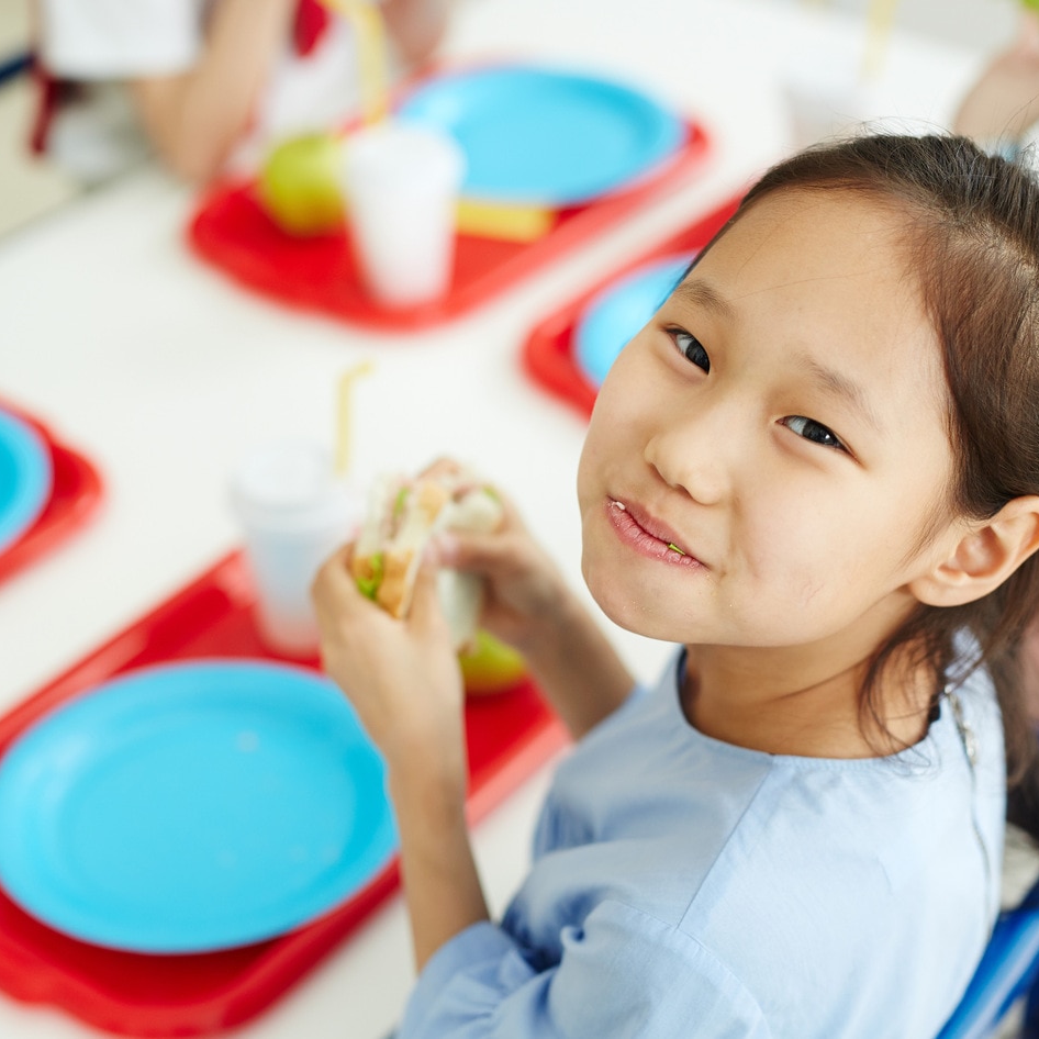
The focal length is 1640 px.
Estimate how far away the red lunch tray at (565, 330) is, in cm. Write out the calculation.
Edge pixels: (741, 192), (581, 417)
Real size ~ 22.2 cm
Size in the image = sqrt((741 - 581)**2 + (417 - 192)**2) = 276 px
Distance from the camera = focal length * real size / size in the image = 1640 * 22.2 / 276 = 131.9 cm
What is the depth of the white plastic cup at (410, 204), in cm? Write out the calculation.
Edge pixels: (407, 125), (385, 306)
Real size ~ 14.7 cm
Size in the image = sqrt((407 - 385)**2 + (306 - 125)**2) = 182 px
Distance from the camera = focal length * real size / size in the image = 1640 * 14.7 / 182 = 132.5 cm
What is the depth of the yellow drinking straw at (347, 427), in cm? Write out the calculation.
Edge pixels: (364, 360), (338, 477)
Real size ~ 7.1 cm
Size in the image = sqrt((364 - 338)**2 + (477 - 360)**2) = 120 px
Distance from the camera = focal length * real size / size in the image = 1640 * 7.1 / 120 = 97.0 cm
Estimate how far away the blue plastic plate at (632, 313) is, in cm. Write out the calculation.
Edge pixels: (694, 253), (593, 387)
Real size ~ 13.7 cm
Size in the image = sqrt((694 - 593)**2 + (387 - 253)**2) = 168 px
Distance from the camera = focal length * real size / size in the image = 1640 * 13.7 / 168 = 133.7 cm
